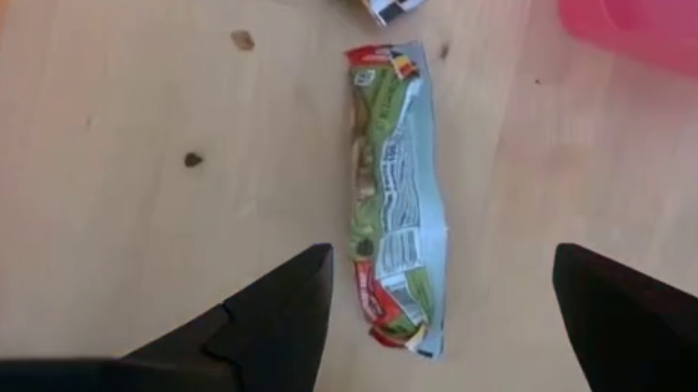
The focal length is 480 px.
Physically, the bar seen at (393, 200) is about 4.8 in in length.
The true width of the bar seen at (393, 200) is 1.5 in.
